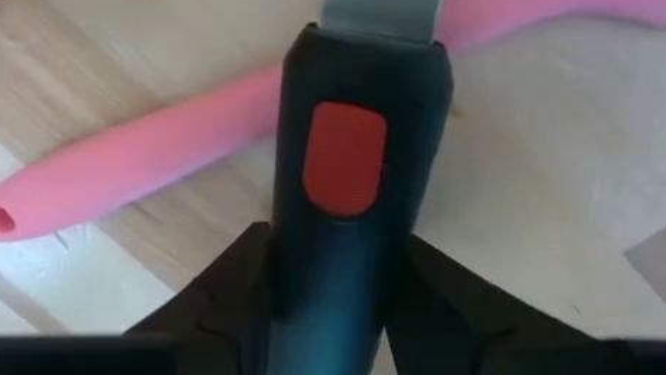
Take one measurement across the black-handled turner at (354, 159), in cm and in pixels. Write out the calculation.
Physical size ~ 2.5 cm
Edges: (276, 153), (431, 166)
Apparent size = sqrt((431 - 276)**2 + (166 - 153)**2) = 156 px
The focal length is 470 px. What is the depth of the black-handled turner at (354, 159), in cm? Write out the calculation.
Distance from the camera = focal length * physical size / apparent size = 470 * 2.5 / 156 = 7.5 cm
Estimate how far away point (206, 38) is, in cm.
9.8
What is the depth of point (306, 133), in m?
0.074
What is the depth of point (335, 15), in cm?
7.3
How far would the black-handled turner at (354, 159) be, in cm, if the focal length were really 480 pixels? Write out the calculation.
Distance from the camera = focal length * physical size / apparent size = 480 * 2.5 / 156 = 7.7 cm
